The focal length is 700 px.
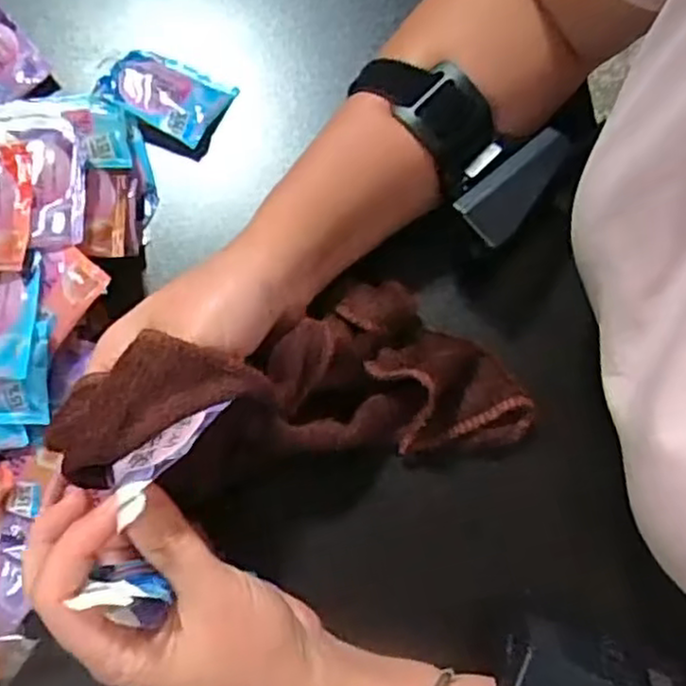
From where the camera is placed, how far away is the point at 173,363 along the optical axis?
10.69 inches

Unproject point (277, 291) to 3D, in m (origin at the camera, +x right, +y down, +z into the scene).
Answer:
(-0.028, -0.022, 0.304)

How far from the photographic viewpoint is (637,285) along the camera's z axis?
10.18 inches

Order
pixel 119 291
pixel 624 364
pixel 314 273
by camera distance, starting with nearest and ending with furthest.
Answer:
pixel 624 364, pixel 314 273, pixel 119 291

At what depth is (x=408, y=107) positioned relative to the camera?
321mm

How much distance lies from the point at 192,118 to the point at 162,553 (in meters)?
0.236

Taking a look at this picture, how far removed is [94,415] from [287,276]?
0.099 meters

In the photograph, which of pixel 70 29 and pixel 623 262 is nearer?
pixel 623 262

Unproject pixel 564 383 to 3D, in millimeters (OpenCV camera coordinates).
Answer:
(111, 20, 351)

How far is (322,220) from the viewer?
12.26 inches

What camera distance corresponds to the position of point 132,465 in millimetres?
254

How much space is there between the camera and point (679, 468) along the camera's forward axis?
0.234 m

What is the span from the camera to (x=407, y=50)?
33.7cm

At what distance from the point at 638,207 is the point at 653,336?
48 mm

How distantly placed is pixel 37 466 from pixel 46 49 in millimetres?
234

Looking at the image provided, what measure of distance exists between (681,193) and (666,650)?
0.179 meters

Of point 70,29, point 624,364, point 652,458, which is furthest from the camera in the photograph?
point 70,29

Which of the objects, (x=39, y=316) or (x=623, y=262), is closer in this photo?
(x=623, y=262)

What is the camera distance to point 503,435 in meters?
0.335

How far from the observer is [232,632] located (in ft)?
0.850

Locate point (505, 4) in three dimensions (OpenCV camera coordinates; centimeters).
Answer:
(7.6, -15.8, 32.9)

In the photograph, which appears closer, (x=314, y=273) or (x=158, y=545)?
(x=158, y=545)

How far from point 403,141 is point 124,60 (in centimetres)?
18.1
